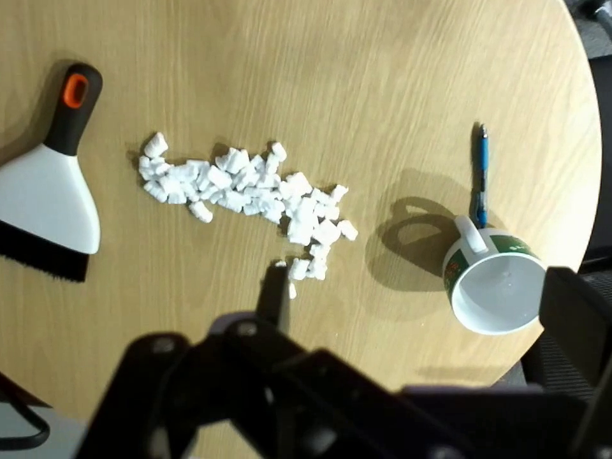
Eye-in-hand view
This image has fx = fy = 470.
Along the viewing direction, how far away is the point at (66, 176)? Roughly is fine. about 55 centimeters
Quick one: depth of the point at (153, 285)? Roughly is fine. about 65 centimeters
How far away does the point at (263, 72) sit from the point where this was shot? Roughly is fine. about 51 centimeters
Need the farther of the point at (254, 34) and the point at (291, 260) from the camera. the point at (291, 260)
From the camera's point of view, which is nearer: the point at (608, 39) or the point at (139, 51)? the point at (139, 51)
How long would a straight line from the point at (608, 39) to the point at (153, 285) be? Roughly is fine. about 123 centimeters
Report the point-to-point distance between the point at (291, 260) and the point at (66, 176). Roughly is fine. about 28 centimeters
